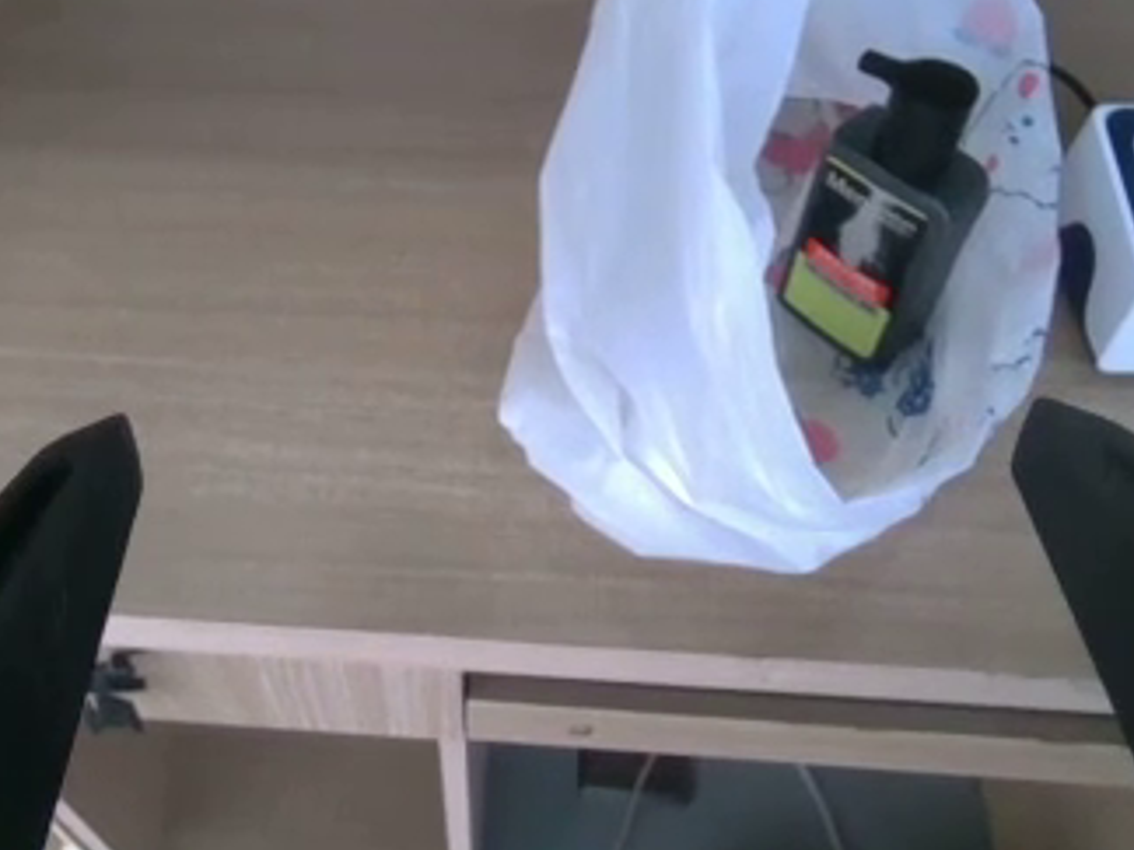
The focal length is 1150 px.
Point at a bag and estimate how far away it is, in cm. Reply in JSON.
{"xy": [740, 456], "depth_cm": 36.4}
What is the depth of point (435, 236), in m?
0.542
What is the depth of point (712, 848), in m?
1.069
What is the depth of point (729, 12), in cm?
37.6
